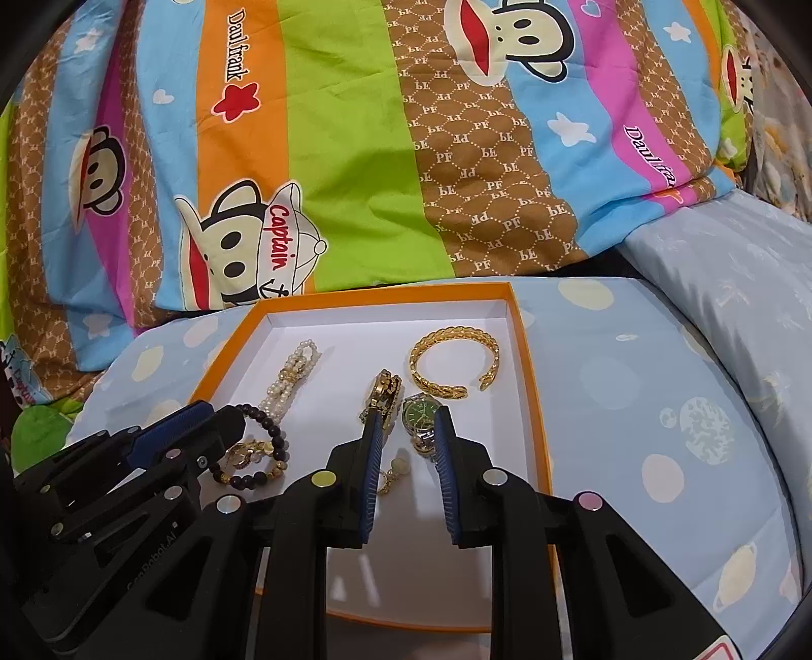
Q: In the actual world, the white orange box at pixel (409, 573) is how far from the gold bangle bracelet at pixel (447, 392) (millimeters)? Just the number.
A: 105
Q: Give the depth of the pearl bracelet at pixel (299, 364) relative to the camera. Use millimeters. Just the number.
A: 211
